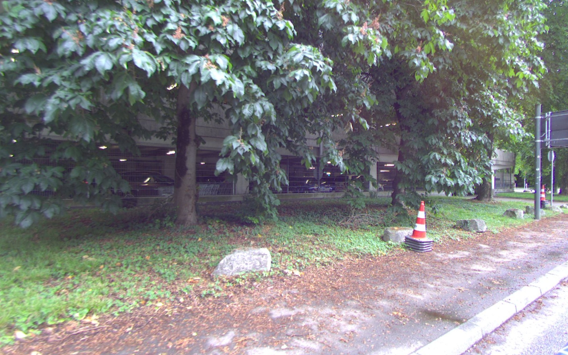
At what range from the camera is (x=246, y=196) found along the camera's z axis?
25.2 feet

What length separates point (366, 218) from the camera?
9449 mm

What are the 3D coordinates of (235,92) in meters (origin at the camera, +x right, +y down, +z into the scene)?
(-0.44, -0.75, 3.21)

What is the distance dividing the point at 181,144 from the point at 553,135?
13642 millimetres

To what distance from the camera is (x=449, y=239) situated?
7.86 m

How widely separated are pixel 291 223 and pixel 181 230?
296cm

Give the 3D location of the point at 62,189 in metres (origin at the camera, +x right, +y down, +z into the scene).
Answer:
(-3.09, 0.16, 4.93)

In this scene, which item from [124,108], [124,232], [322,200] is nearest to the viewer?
[124,108]

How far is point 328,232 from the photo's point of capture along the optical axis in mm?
7690

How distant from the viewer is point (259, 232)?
7.08 m

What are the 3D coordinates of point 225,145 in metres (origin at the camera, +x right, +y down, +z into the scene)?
(-0.61, -0.32, 3.69)

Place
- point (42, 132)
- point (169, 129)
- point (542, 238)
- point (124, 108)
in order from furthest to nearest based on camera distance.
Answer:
1. point (42, 132)
2. point (542, 238)
3. point (169, 129)
4. point (124, 108)

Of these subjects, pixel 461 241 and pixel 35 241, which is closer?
pixel 35 241

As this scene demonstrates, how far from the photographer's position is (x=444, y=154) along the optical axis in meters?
8.30

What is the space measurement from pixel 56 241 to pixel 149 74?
12.5ft

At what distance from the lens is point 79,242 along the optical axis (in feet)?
17.6

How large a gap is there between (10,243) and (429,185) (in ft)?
25.8

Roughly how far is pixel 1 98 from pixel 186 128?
312 cm

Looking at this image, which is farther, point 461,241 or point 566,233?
point 566,233

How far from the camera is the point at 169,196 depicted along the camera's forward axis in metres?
7.56

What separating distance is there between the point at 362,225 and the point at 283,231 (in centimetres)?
254

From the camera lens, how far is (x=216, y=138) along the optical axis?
12440mm

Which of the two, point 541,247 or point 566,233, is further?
point 566,233
